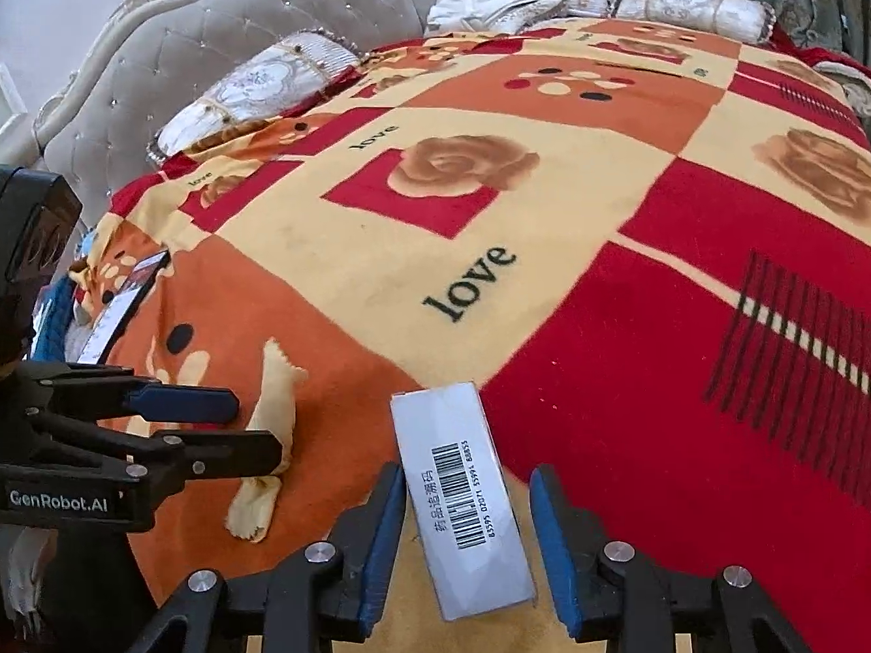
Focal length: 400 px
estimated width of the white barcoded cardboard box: 25 mm
